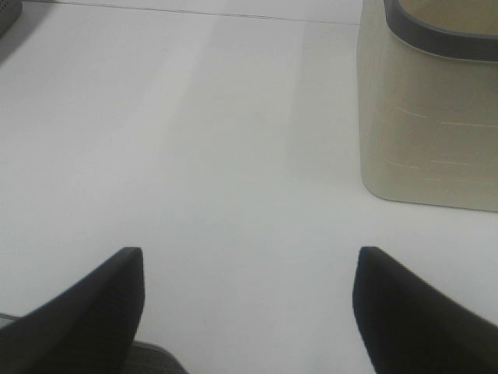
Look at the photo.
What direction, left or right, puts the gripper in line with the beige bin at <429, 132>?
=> right
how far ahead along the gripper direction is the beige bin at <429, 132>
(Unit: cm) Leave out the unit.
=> 22.6
